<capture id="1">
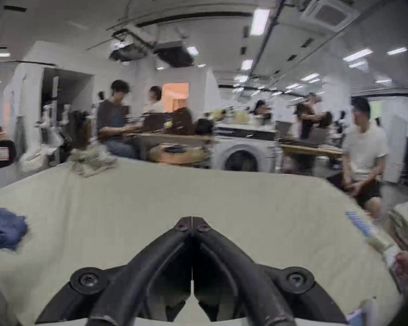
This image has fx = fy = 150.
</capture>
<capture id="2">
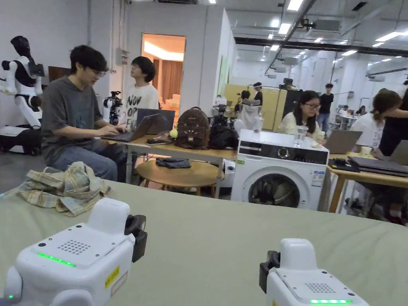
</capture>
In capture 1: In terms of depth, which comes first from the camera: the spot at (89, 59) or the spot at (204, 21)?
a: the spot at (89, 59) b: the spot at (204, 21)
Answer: a
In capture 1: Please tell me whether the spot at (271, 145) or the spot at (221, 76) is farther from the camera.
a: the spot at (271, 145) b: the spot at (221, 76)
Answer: b
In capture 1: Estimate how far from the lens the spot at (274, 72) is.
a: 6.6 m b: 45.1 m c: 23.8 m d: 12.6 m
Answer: a
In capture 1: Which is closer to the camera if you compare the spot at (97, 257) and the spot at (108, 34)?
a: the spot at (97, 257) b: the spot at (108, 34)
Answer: a
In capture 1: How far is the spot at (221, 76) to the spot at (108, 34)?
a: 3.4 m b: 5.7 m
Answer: b
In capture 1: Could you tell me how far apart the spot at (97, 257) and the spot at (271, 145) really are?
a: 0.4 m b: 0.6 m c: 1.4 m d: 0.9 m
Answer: c
